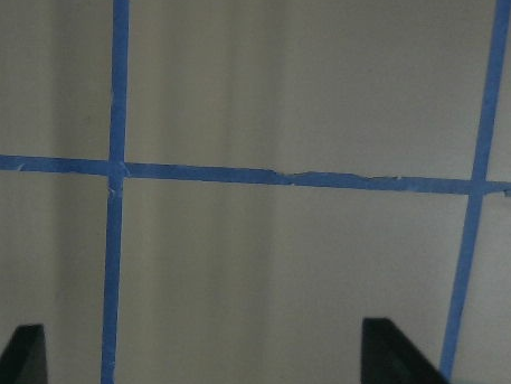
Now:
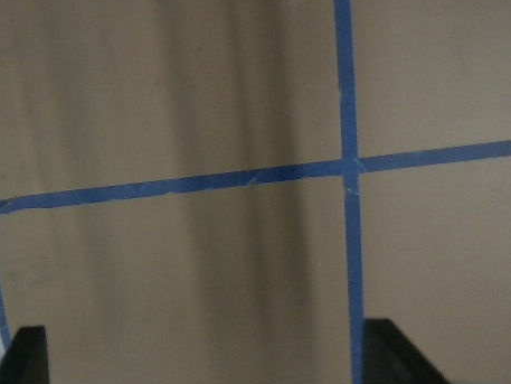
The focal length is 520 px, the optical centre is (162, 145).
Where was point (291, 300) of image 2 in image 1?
[48, 290]
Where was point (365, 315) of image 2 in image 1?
[118, 315]
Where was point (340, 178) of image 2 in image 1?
[105, 178]
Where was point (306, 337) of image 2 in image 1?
[60, 328]
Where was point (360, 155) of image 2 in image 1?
[126, 159]
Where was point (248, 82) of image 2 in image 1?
[25, 71]
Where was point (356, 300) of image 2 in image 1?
[111, 300]
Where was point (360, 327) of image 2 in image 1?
[113, 327]
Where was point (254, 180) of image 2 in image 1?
[22, 167]
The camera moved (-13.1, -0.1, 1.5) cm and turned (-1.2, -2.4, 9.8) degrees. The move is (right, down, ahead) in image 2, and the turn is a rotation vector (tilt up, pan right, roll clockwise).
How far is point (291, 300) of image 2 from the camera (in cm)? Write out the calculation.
Match in image 1: (48, 290)
Lens distortion: small
With the camera's turn undone = (48, 290) rotated by (1.2, 2.4, -9.8) degrees = (96, 293)
Parallax in x = 96 - 291 = -195 px
Pixels from centre = 96 - 162 = -66 px
Depth = (focal length * move right - pixels from centre * move ahead) / parallax = (520 * (-13.1) - (-66) * 1.5) / (-195) = (-6812 - (-99)) / (-195) = -6713 / (-195) = 34.4 cm
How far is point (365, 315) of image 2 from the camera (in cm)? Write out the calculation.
Match in image 1: (118, 315)
Lens distortion: small
With the camera's turn undone = (118, 315) rotated by (1.2, 2.4, -9.8) degrees = (168, 306)
Parallax in x = 168 - 365 = -197 px
Pixels from centre = 168 - 162 = 6 px
Depth = (focal length * move right - pixels from centre * move ahead) / parallax = (520 * (-13.1) - 6 * 1.5) / (-197) = (-6812 - 9) / (-197) = -6821 / (-197) = 34.6 cm
